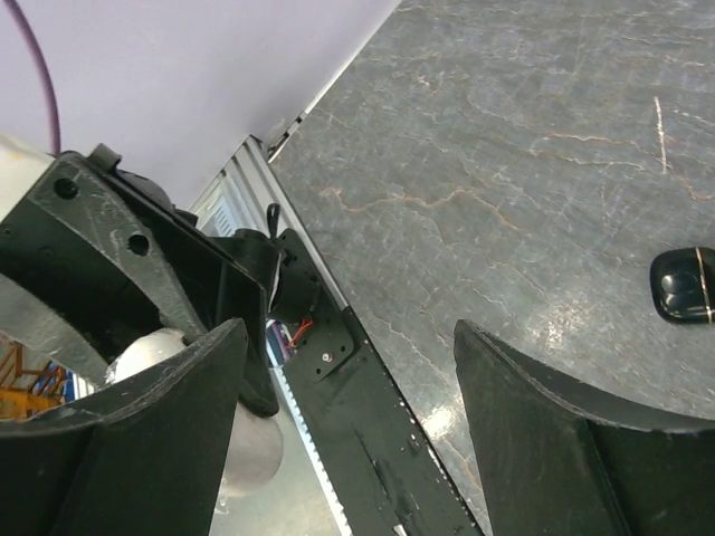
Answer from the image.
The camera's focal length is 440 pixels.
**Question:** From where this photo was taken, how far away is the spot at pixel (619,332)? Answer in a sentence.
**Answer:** The spot at pixel (619,332) is at a depth of 12.9 inches.

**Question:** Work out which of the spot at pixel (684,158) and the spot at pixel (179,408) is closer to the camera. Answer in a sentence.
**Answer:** Comparing the spot at pixel (684,158) and the spot at pixel (179,408), the smaller distance from the camera belongs to the spot at pixel (179,408).

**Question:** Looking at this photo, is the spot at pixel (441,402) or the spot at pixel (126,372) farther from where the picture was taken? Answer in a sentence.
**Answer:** Given the spot at pixel (441,402) and the spot at pixel (126,372), the farther one from the lens is the spot at pixel (441,402).

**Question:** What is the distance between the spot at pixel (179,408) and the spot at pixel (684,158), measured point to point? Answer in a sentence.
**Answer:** As the crow flies, the spot at pixel (179,408) to the spot at pixel (684,158) is 15.5 inches.

